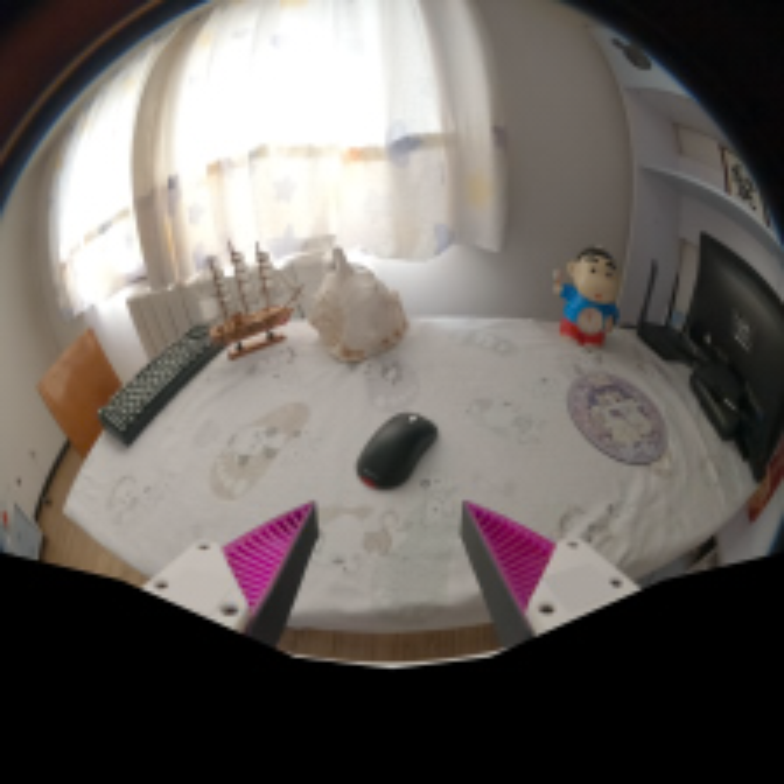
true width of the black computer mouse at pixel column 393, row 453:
6 cm
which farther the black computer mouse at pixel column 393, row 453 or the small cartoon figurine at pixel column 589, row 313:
the small cartoon figurine
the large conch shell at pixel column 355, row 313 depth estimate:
52 cm
